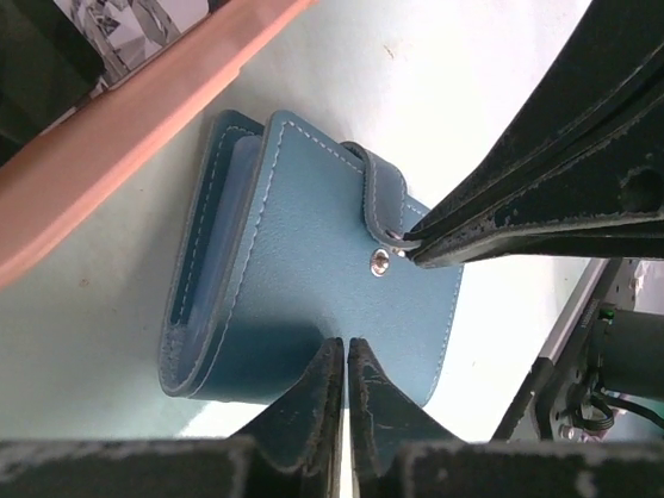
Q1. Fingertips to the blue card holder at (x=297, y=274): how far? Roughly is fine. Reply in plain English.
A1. The blue card holder at (x=297, y=274) is 3 centimeters away.

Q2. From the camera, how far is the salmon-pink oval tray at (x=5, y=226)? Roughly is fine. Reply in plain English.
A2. Approximately 7 centimeters.

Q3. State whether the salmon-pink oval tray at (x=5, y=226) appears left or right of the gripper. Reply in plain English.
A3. Left for the salmon-pink oval tray at (x=5, y=226).

